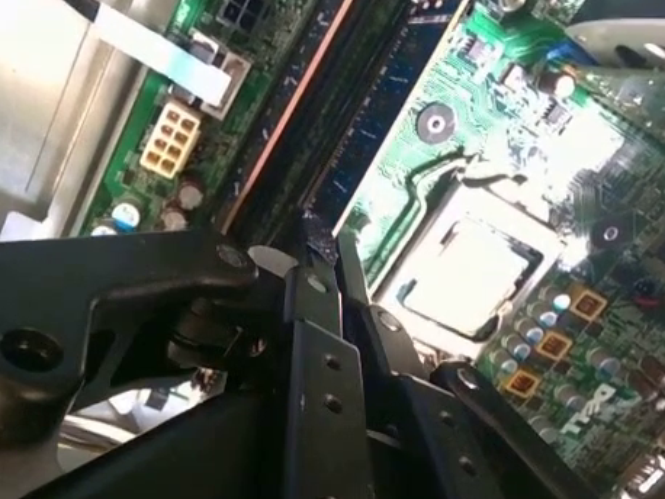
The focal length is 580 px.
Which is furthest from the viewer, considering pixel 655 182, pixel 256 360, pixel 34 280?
pixel 655 182

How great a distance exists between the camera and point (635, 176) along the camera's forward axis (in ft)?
0.643

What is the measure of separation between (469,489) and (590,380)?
17.0 cm

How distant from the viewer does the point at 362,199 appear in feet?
0.601

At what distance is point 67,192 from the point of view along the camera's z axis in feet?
0.587

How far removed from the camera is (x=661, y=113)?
157mm

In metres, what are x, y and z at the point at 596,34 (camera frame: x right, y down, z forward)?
(0.061, -0.050, 0.141)

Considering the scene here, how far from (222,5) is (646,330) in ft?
0.616

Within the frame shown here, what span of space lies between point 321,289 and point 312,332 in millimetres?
25

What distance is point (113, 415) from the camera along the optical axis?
0.686 feet

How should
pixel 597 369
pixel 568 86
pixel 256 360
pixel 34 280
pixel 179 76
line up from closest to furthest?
pixel 34 280 → pixel 256 360 → pixel 179 76 → pixel 568 86 → pixel 597 369

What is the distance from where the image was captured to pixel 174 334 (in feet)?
0.340

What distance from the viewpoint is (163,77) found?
0.527 feet

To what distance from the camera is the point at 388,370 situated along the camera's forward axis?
11.0cm

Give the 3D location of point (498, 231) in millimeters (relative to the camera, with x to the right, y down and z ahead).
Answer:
(54, -6, 191)

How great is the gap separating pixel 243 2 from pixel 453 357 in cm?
13.4

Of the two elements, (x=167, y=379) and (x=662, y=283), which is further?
(x=662, y=283)

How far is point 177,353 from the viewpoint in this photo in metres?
0.105

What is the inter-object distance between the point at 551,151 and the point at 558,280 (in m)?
0.046

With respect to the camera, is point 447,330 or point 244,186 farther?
point 447,330

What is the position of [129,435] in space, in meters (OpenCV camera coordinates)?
(-0.076, 0.070, 0.208)

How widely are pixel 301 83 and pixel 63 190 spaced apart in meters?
0.090

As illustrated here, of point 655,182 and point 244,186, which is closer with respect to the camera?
point 244,186
